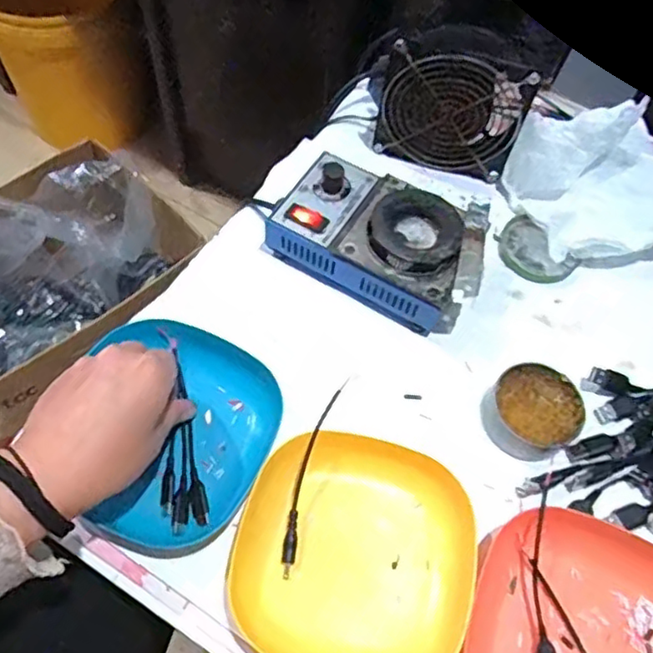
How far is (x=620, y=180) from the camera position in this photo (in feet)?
1.808

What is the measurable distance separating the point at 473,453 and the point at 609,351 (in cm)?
14.1

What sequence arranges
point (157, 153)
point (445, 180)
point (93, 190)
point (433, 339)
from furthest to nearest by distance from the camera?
point (157, 153)
point (93, 190)
point (445, 180)
point (433, 339)

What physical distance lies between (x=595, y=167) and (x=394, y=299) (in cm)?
23.9

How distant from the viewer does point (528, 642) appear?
0.381 metres

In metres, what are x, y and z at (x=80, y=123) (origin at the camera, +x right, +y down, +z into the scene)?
(-0.471, -0.389, 1.216)

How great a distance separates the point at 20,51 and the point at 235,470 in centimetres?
100.4

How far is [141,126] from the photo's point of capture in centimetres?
123.1

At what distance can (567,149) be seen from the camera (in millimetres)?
562

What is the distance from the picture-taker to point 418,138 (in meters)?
0.553

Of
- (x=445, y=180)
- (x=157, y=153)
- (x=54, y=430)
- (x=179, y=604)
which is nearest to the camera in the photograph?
(x=54, y=430)

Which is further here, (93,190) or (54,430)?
(93,190)

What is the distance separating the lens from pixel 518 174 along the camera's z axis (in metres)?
0.561

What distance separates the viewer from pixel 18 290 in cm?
93.9

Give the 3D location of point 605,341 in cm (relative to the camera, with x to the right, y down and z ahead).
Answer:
(21.7, 1.1, 49.5)

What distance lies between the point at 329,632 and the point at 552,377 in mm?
231

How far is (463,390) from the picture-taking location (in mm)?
471

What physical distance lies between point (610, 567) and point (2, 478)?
0.363 metres

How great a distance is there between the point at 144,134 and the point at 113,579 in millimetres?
1037

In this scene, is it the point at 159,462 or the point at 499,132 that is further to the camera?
the point at 499,132

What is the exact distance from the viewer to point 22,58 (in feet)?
3.650

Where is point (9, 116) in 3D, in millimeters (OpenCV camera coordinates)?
(-646, -428, 1295)
